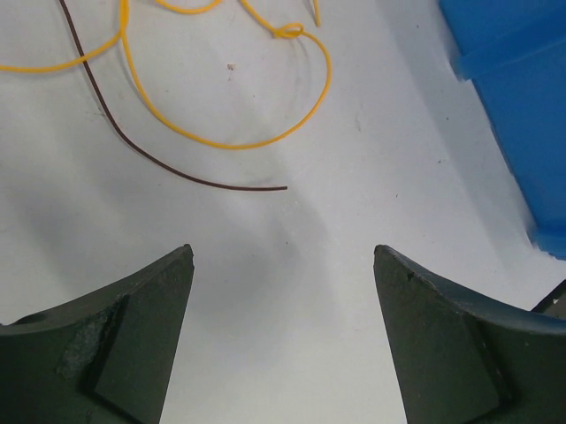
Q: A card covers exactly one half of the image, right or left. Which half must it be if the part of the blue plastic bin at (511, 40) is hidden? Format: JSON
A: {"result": "right"}
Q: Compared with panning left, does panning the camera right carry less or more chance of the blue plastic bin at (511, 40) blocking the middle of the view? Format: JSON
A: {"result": "more"}
